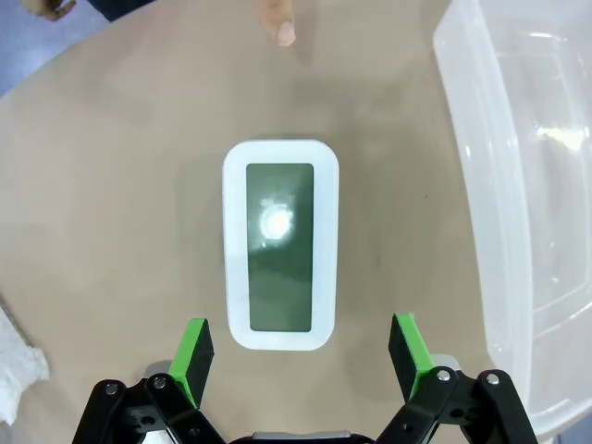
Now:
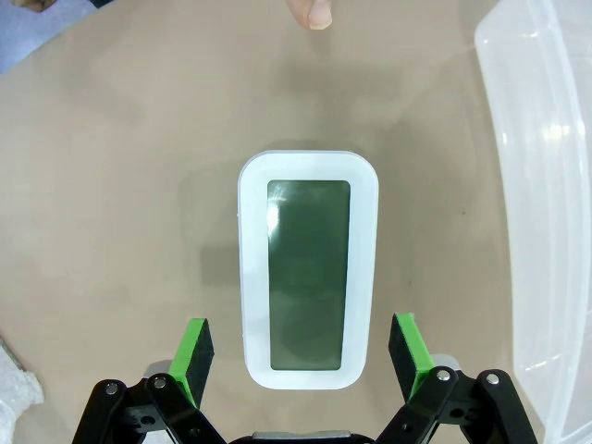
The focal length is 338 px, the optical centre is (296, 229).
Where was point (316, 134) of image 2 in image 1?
[292, 129]
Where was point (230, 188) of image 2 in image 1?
[220, 176]
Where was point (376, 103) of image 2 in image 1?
[344, 101]
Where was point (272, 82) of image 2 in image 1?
[255, 87]
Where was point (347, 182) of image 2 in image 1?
[311, 165]
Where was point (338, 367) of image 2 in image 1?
[309, 329]
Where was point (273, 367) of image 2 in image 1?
[252, 328]
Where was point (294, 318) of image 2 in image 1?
[269, 282]
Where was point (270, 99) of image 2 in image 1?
[253, 101]
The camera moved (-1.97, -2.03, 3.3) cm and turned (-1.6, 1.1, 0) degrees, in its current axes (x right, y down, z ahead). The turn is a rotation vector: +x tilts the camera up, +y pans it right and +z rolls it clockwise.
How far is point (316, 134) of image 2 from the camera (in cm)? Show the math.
In image 1: (292, 129)
Lens distortion: small
Without the rotation = (292, 129) rotated by (1.6, -1.1, 0) degrees = (285, 119)
Disparity in x = 285 - 316 = -31 px
Pixels from centre = 285 - 296 = -11 px
Depth = (focal length · move right - pixels from centre · move ahead) / disparity = (338 · (-1.97) - (-11) · 3.3) / (-31) = (-665.86 - (-36.3)) / (-31) = -629.56 / (-31) = 20.3 cm
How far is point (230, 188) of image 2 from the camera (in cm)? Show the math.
In image 1: (220, 176)
Lens distortion: small
Without the rotation = (220, 176) rotated by (1.6, -1.1, 0) degrees = (213, 166)
Disparity in y = 166 - 188 = -22 px
Pixels from centre = 166 - 229 = -63 px
Depth = (focal length · move down - pixels from centre · move ahead) / disparity = (338 · (-2.03) - (-63) · 3.3) / (-22) = (-686.14 - (-207.9)) / (-22) = -478.24 / (-22) = 21.7 cm
